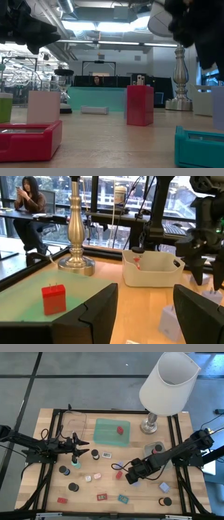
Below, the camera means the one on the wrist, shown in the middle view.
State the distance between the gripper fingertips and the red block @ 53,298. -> 0.307 meters
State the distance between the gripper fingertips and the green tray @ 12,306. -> 0.348 meters
